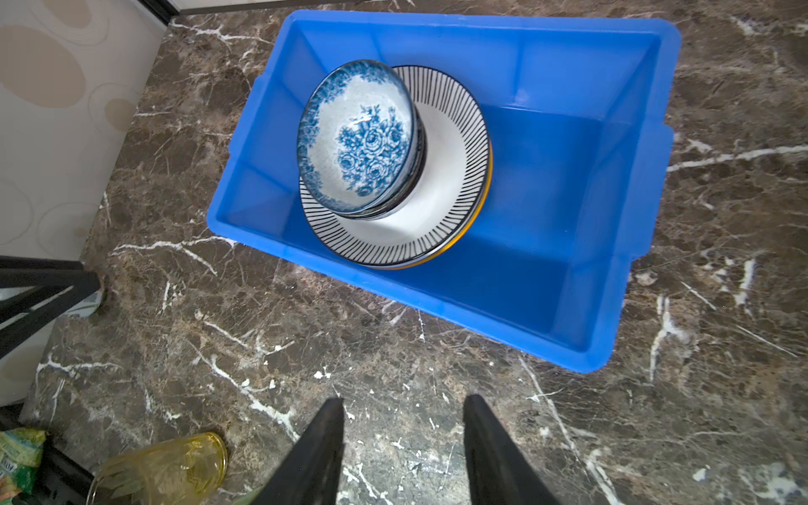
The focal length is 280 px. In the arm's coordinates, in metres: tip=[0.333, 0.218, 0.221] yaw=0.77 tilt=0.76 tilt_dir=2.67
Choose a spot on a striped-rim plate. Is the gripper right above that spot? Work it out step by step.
Striped-rim plate: pixel (459, 166)
Spot straight below the gripper: (460, 352)
Error right in the picture ≈ 0.012 m
Error up in the picture ≈ 0.171 m
Picture right, in the arm's axes = (cos(yaw), sin(yaw)) = (cos(0.77), sin(0.77)) = (0.718, 0.696)
Picture up, in the arm's axes = (-sin(yaw), cos(yaw)) = (-0.696, 0.718)
Move = error right * picture right + error up * picture up = 0.012 * (0.718, 0.696) + 0.171 * (-0.696, 0.718) = (-0.110, 0.131) m
New position = tip + move = (0.333, 0.218) + (-0.110, 0.131) = (0.223, 0.349) m
Length of the move = sqrt((-0.110)^2 + 0.131^2) = 0.171 m
Lined up (within 0.02 m)? 0.171 >= 0.02, so no
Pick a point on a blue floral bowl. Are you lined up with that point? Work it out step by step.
Blue floral bowl: pixel (354, 136)
Spot straight below the gripper: (460, 352)
Error right in the picture ≈ -0.086 m
Error up in the picture ≈ 0.197 m
Picture right, in the arm's axes = (cos(yaw), sin(yaw)) = (cos(0.77), sin(0.77)) = (0.718, 0.696)
Picture up, in the arm's axes = (-sin(yaw), cos(yaw)) = (-0.696, 0.718)
Move = error right * picture right + error up * picture up = -0.086 * (0.718, 0.696) + 0.197 * (-0.696, 0.718) = (-0.199, 0.082) m
New position = tip + move = (0.333, 0.218) + (-0.199, 0.082) = (0.134, 0.300) m
Length of the move = sqrt((-0.199)^2 + 0.082^2) = 0.215 m
Lined up (within 0.02 m)? 0.215 >= 0.02, so no
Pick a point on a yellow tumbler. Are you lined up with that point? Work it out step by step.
Yellow tumbler: pixel (175, 467)
Spot straight below the gripper: (460, 352)
Error right in the picture ≈ -0.284 m
Error up in the picture ≈ -0.105 m
Picture right, in the arm's axes = (cos(yaw), sin(yaw)) = (cos(0.77), sin(0.77)) = (0.718, 0.696)
Picture up, in the arm's axes = (-sin(yaw), cos(yaw)) = (-0.696, 0.718)
Move = error right * picture right + error up * picture up = -0.284 * (0.718, 0.696) + (-0.105) * (-0.696, 0.718) = (-0.131, -0.273) m
New position = tip + move = (0.333, 0.218) + (-0.131, -0.273) = (0.202, -0.055) m
Length of the move = sqrt((-0.131)^2 + (-0.273)^2) = 0.303 m
Lined up (within 0.02 m)? 0.303 >= 0.02, so no
